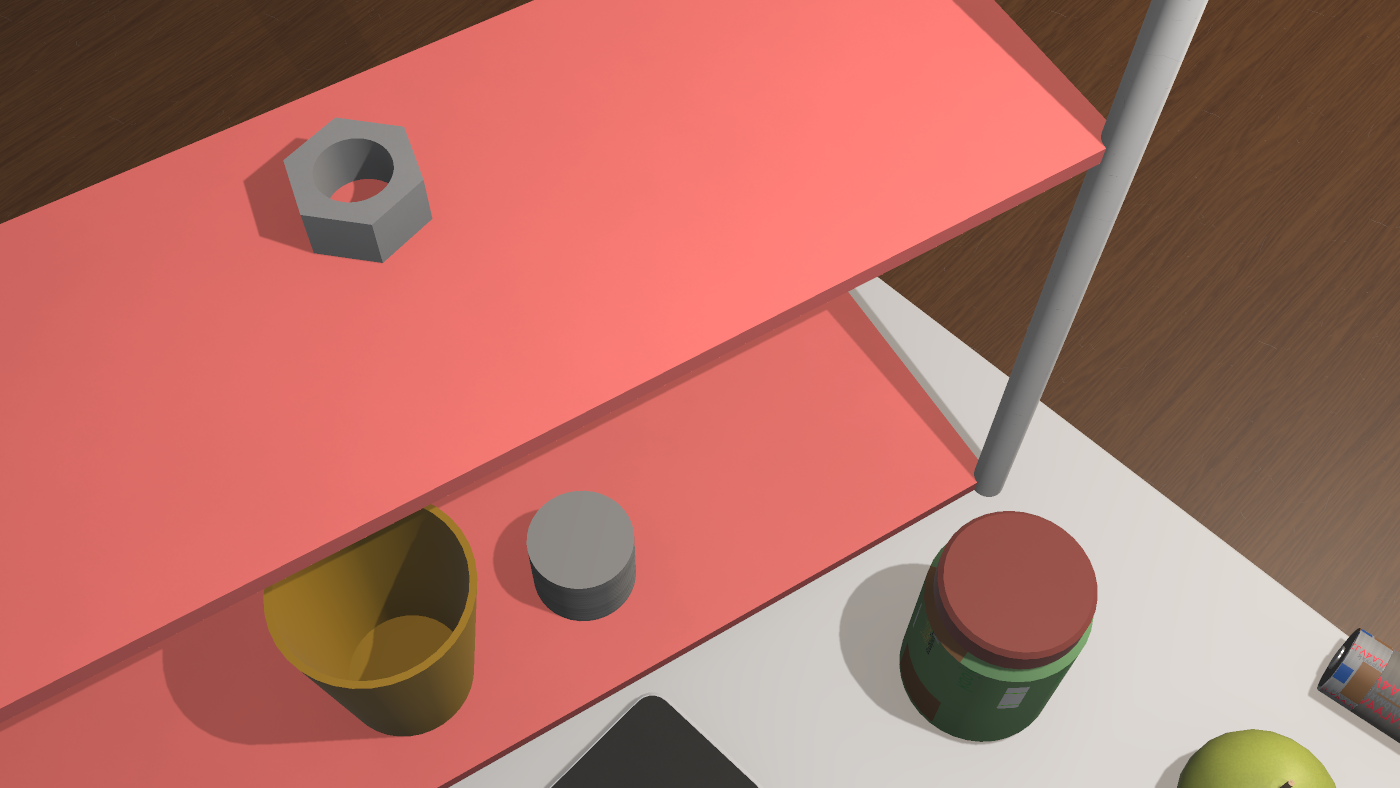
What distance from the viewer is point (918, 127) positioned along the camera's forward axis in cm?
50.8

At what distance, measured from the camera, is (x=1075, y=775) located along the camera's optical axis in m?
0.66

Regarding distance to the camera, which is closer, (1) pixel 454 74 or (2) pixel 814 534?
(1) pixel 454 74

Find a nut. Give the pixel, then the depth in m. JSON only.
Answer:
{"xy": [346, 164], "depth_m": 0.485}

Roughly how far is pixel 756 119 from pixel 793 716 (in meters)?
0.28

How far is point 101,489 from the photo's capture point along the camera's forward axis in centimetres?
43.7

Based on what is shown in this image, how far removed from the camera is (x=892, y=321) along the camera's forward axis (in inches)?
30.39

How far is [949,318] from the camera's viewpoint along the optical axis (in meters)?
1.50

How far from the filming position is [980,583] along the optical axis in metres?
0.59

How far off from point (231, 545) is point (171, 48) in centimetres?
136.6

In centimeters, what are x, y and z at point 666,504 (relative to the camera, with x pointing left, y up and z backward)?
(1.6, -5.1, -71.0)

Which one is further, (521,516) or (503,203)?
(521,516)

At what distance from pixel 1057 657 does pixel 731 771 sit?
0.495 ft

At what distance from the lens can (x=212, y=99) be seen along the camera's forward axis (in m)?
1.62

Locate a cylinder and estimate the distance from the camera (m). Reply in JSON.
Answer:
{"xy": [582, 555], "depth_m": 0.656}

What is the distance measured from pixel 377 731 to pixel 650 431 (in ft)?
0.61

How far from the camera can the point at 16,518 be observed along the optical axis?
0.43 meters

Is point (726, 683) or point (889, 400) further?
point (889, 400)

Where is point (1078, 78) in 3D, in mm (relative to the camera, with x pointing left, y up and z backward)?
(-410, 341, -1652)
